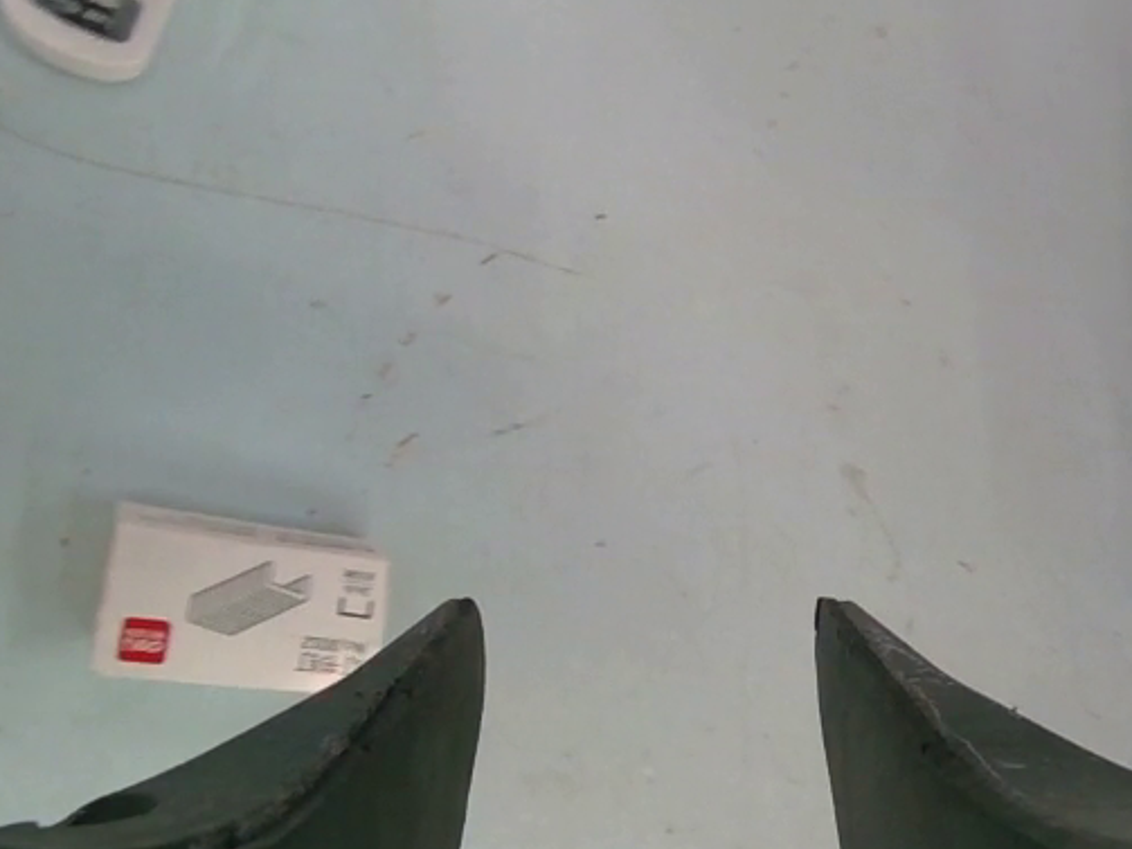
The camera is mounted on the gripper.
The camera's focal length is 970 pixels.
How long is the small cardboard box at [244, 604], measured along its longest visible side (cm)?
Probably 5.4 cm.
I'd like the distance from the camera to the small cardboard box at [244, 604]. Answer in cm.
Roughly 19.3 cm from the viewpoint.
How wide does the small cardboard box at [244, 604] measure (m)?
That'd be about 0.033 m.
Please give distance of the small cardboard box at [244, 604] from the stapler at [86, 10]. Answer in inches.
It's about 5.4 in.
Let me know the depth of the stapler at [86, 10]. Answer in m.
Around 0.211 m.
